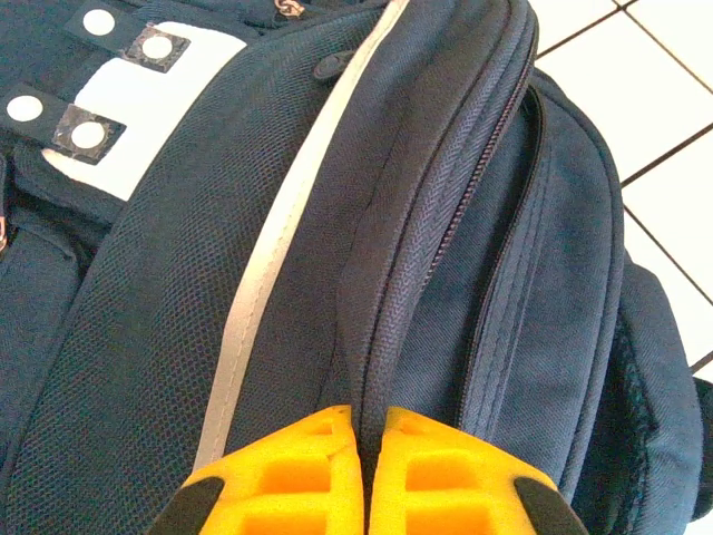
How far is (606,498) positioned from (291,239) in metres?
0.156

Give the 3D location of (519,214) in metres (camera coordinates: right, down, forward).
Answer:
(0.058, -0.020, 0.154)

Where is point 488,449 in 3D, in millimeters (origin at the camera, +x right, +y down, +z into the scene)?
(22, 30, 72)

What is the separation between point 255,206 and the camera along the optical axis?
160 mm

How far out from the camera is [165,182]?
0.182m

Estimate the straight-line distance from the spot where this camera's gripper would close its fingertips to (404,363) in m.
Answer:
0.050

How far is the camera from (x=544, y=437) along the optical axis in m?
0.144

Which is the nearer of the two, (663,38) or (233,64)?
(233,64)

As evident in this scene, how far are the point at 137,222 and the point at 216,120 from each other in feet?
0.178

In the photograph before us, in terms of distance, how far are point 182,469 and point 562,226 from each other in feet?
0.525

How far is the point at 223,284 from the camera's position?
5.98 inches

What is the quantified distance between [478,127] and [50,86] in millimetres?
217

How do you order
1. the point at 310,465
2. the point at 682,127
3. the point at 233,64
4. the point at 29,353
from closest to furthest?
1. the point at 310,465
2. the point at 29,353
3. the point at 233,64
4. the point at 682,127

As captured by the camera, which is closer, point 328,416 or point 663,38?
point 328,416

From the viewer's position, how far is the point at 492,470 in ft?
0.216

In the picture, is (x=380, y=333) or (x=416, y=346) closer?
(x=380, y=333)

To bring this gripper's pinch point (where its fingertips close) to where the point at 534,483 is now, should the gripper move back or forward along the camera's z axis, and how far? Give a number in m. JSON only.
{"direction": "back", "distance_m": 0.031}

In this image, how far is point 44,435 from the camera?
0.518 feet

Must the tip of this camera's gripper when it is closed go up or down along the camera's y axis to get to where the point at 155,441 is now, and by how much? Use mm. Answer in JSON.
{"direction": "down", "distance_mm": 23}

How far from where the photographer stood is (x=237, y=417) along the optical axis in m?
0.139

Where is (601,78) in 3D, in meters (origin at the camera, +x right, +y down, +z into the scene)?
(0.159, -0.124, 0.282)

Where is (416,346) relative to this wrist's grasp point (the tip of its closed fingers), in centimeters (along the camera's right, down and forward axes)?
(1.9, -1.0, 4.9)

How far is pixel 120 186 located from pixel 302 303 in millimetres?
108

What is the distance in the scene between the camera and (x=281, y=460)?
0.071m

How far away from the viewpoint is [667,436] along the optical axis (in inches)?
6.50

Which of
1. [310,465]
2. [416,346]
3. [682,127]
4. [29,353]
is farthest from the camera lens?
[682,127]

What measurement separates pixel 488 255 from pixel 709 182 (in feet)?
0.661
